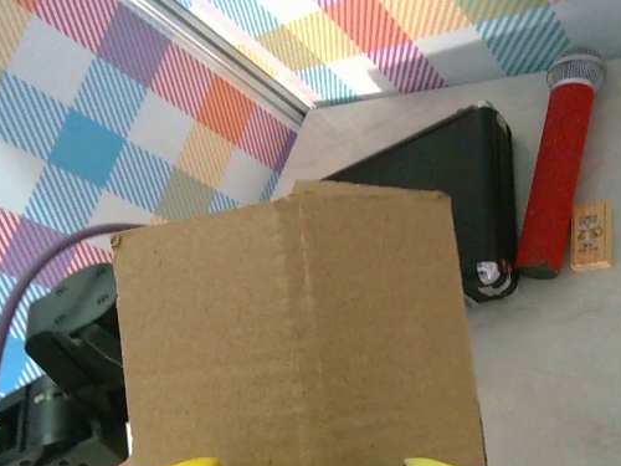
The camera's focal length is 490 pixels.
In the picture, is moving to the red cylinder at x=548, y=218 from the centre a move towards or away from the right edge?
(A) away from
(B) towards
B
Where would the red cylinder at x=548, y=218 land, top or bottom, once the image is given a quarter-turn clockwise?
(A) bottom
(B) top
A
